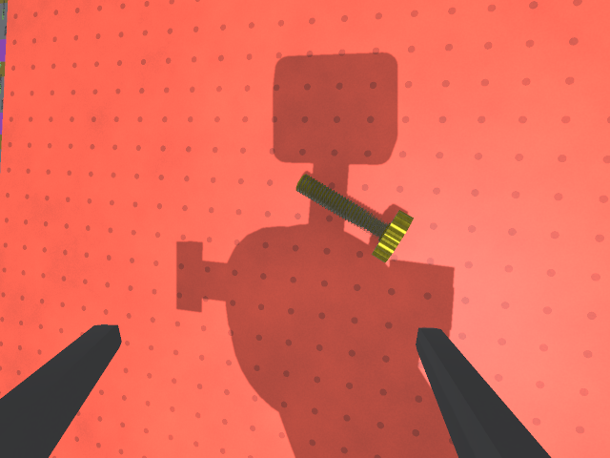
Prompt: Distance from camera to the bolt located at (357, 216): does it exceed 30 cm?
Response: no

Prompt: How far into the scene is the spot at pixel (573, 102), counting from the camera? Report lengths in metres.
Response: 0.143 m

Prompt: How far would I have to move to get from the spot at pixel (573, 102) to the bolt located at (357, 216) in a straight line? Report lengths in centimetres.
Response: 10.5 cm

